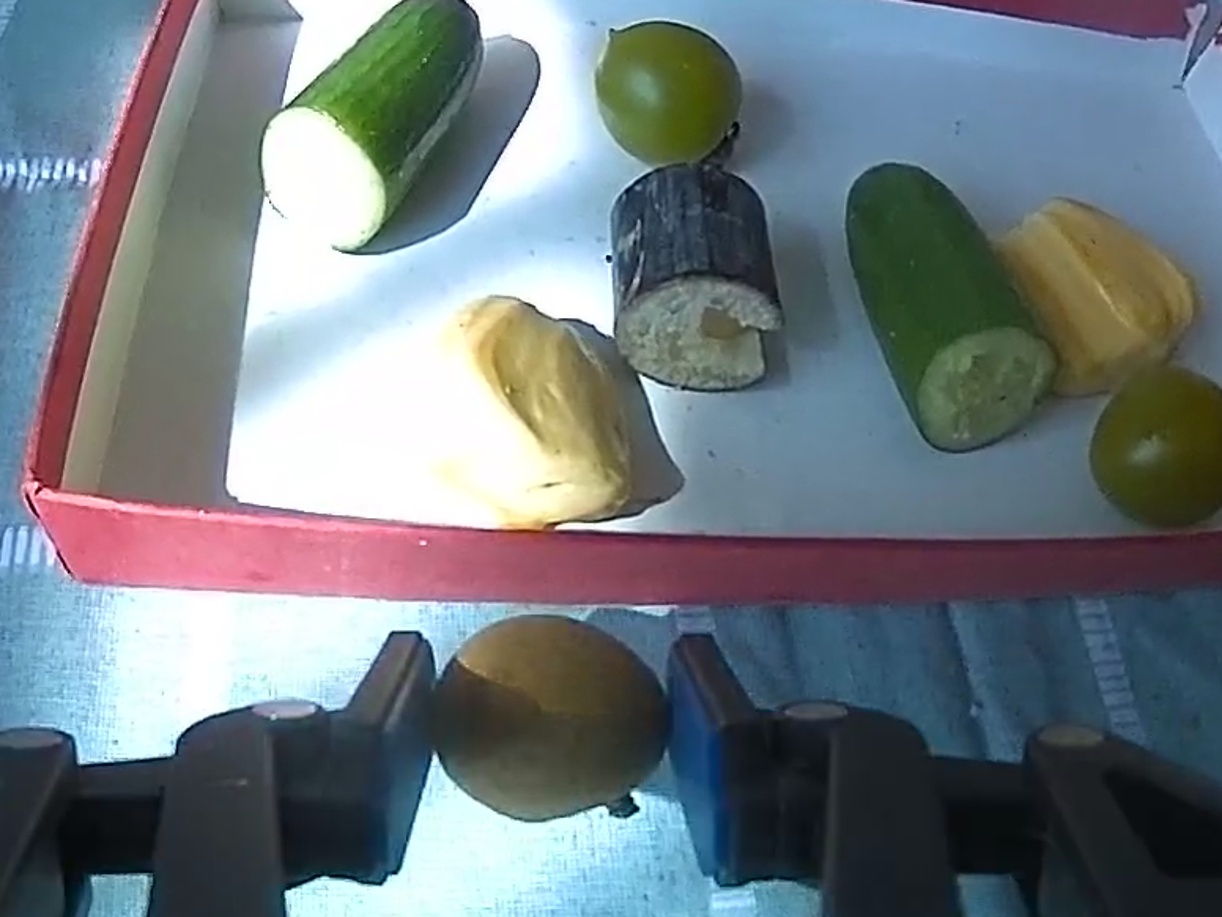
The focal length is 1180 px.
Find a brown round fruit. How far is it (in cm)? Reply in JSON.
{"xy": [550, 712], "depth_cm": 13.7}
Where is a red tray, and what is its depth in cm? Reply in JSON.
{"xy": [751, 580], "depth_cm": 20.7}
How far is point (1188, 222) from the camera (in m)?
0.304
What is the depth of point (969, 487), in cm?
24.1
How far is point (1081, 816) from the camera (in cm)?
7.9
